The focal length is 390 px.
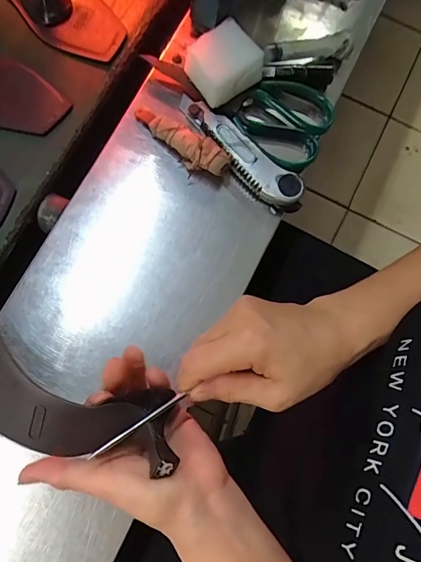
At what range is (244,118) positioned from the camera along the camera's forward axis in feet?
1.467

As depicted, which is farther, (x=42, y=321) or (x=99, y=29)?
(x=99, y=29)

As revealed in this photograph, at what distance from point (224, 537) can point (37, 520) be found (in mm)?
174

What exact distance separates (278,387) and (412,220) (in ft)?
5.268

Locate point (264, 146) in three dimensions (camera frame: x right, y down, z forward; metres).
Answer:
(0.055, -0.140, 0.444)

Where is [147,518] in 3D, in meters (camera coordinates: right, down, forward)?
(-0.040, 0.150, 0.231)

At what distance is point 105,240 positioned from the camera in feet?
1.275

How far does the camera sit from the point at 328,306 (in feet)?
0.983

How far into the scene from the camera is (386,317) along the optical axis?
295mm

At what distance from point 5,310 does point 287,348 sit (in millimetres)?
262

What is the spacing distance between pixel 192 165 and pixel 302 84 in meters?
0.159

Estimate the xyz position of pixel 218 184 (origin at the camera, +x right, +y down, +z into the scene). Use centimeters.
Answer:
(0.7, -9.8, 42.4)

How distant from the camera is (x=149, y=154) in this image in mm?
424

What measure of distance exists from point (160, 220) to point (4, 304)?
0.565ft

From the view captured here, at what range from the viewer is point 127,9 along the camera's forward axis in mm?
497

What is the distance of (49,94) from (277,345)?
0.385 m

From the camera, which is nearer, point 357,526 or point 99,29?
point 357,526

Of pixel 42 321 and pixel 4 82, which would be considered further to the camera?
pixel 4 82

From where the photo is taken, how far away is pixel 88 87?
1.499 ft

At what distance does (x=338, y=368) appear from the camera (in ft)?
0.887

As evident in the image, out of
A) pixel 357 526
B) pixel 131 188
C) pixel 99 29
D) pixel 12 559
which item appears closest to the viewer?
pixel 357 526

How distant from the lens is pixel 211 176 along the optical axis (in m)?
0.418

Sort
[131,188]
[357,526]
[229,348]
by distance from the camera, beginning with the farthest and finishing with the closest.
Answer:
[131,188] > [229,348] > [357,526]
